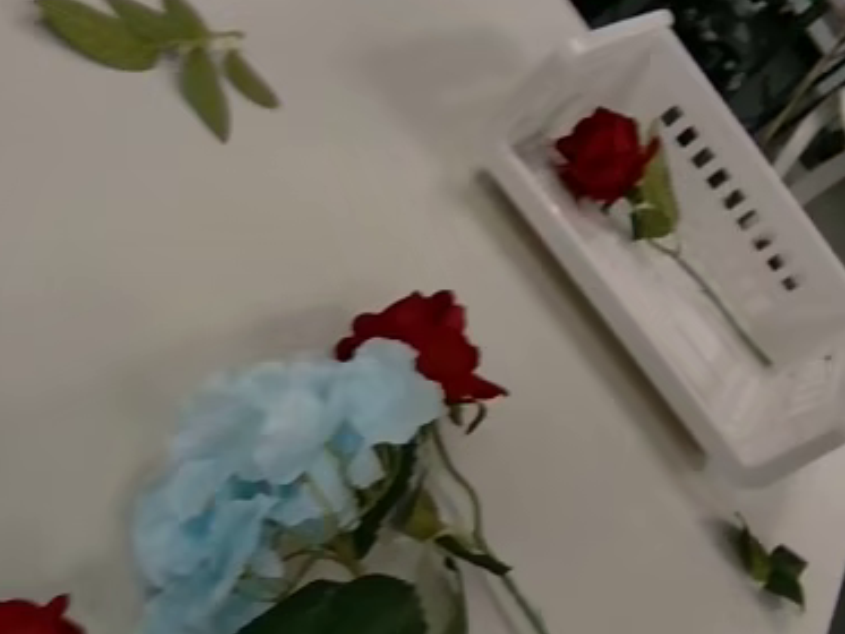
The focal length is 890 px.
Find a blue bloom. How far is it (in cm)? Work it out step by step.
Pixel: (302, 451)
Edge pixels: (150, 589), (390, 342)
Size in the image = √((390 - 150)² + (589 - 342)²) = 344 px
True size ≈ 15.2 cm
Distance = focal length · true size / size in the image = 890 · 15.2 / 344 = 39.3 cm
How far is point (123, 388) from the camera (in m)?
0.415
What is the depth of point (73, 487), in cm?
37.8
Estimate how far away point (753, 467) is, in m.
0.693
